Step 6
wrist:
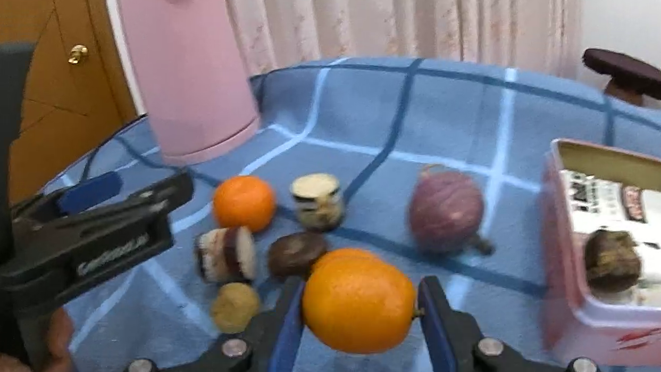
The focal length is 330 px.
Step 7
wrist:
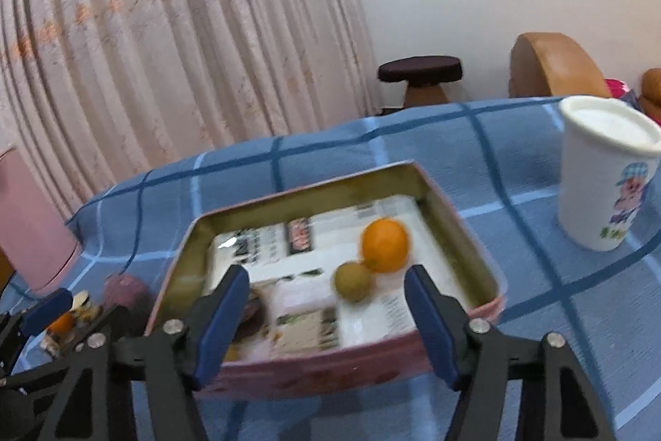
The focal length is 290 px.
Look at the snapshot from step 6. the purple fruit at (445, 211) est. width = 4.6 centimeters
